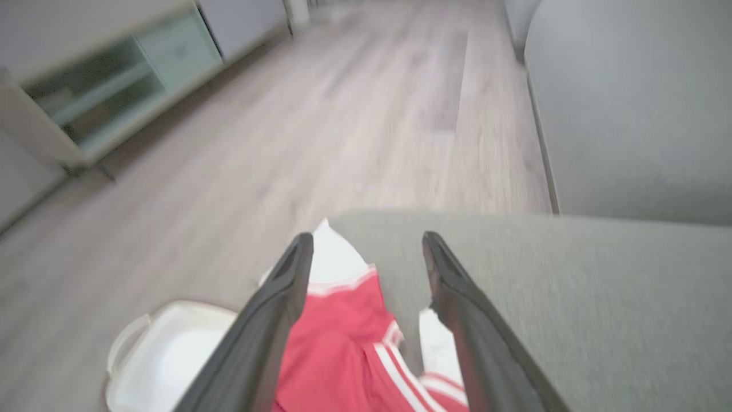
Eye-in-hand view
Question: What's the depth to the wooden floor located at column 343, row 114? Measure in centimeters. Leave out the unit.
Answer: 134.3

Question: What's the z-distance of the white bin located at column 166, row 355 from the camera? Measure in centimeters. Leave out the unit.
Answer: 57.1

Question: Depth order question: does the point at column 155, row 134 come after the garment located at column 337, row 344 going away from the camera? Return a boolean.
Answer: True

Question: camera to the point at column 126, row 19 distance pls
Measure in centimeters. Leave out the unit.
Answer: 126.6

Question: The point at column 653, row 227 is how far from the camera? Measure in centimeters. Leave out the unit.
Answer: 30.4

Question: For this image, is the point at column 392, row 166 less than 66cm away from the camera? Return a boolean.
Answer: False

